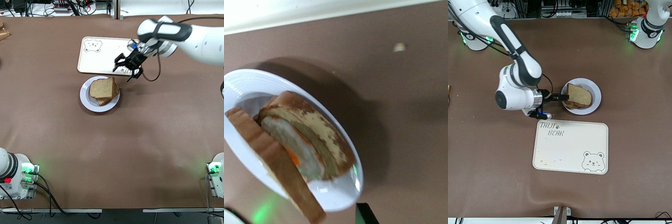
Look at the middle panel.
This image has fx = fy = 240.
Any idea how wide the slice at pixel (281, 168) is?

The slice at pixel (281, 168) has a width of 23 mm.

What length does the slice at pixel (281, 168) have?

A ruler laid along the slice at pixel (281, 168) would read about 150 mm.

Could you tell me how far apart the slice at pixel (281, 168) and the plate at pixel (225, 94) really are?

A string stretched from the slice at pixel (281, 168) to the plate at pixel (225, 94) would measure 138 mm.

